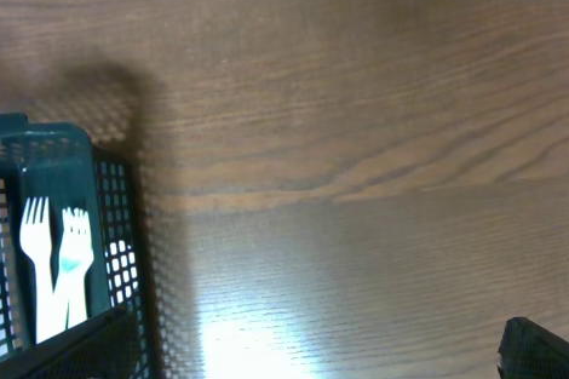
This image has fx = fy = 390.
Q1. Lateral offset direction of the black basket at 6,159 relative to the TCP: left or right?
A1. left

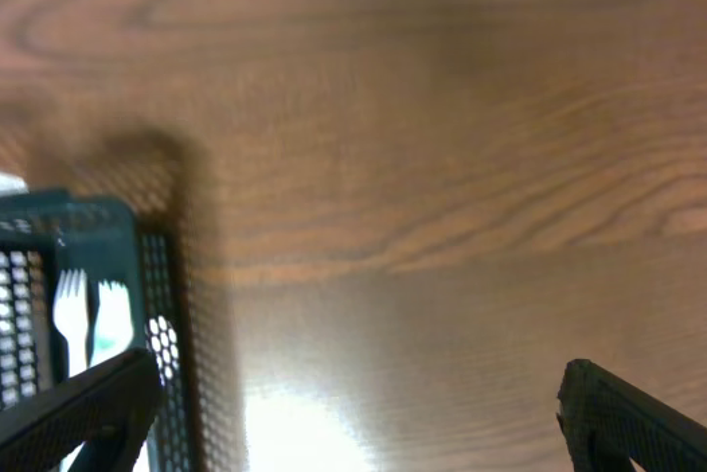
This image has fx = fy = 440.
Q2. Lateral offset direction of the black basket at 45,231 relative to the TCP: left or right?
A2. left

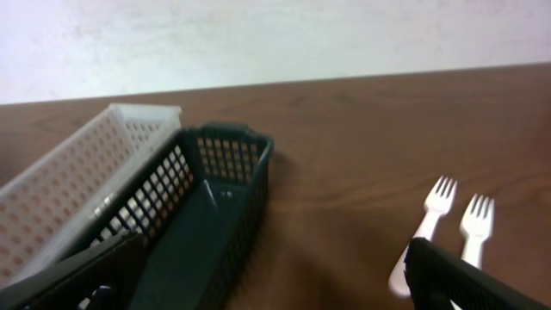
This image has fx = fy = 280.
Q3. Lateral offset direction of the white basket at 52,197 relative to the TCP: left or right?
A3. left

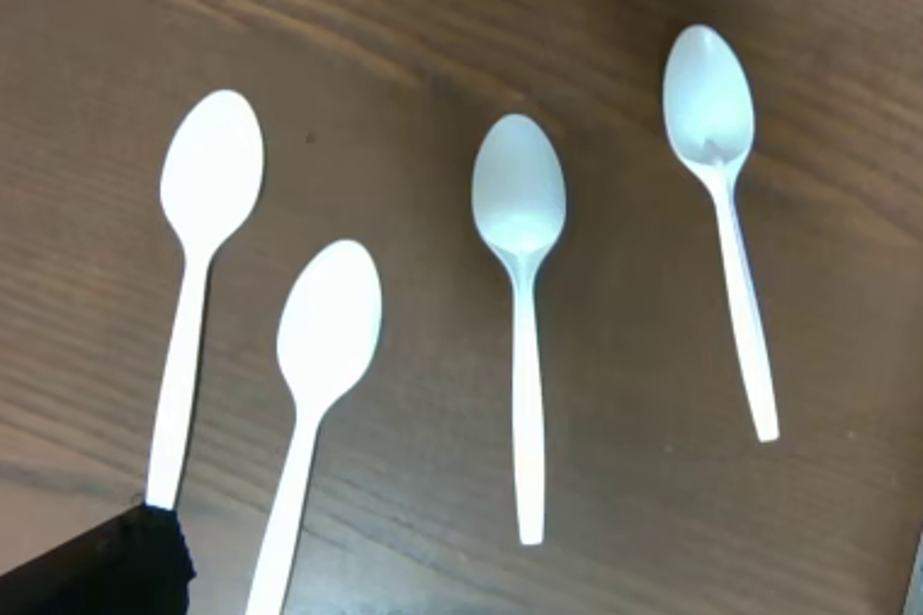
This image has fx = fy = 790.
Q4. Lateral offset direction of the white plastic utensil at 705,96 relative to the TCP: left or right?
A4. right

